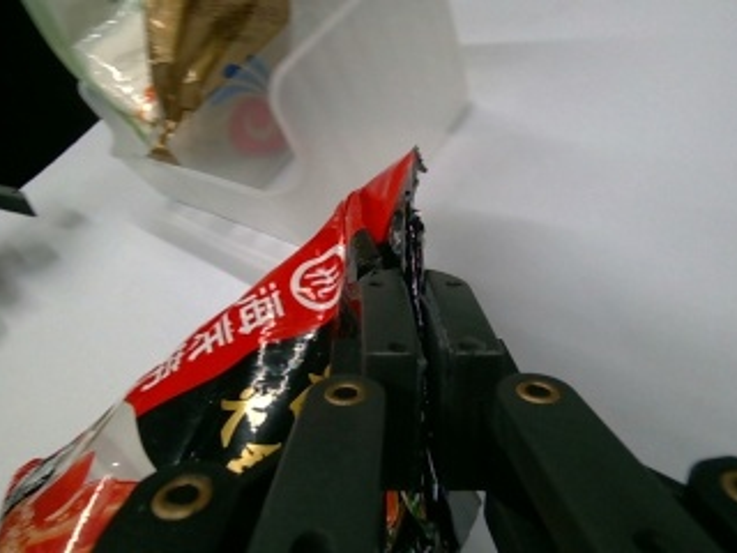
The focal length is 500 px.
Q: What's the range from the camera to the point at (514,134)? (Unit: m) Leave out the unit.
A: 0.247
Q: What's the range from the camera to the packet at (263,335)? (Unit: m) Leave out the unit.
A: 0.121
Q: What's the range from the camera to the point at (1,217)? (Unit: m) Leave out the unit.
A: 0.527
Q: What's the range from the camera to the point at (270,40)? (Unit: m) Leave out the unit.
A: 0.293
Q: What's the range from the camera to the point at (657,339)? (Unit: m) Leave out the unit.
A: 0.157
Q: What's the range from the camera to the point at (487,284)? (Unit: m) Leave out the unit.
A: 0.199
